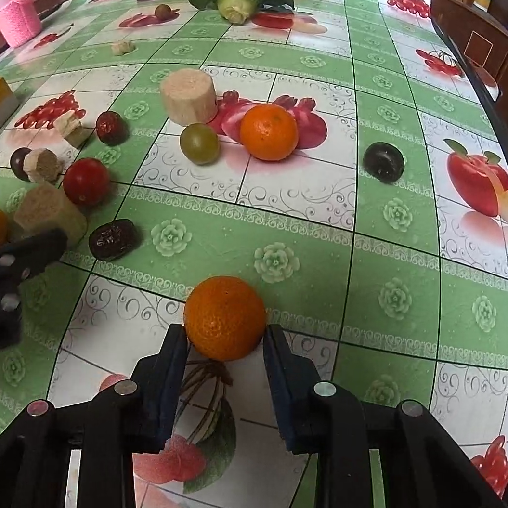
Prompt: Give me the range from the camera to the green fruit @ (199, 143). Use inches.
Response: Looks like 6.4 inches.

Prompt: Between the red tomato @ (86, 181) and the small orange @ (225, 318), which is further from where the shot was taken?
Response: The red tomato is more distant.

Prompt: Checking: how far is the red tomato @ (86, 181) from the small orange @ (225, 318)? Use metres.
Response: Straight line: 0.112 metres.

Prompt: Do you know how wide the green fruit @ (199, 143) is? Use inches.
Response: That'd be about 0.9 inches.

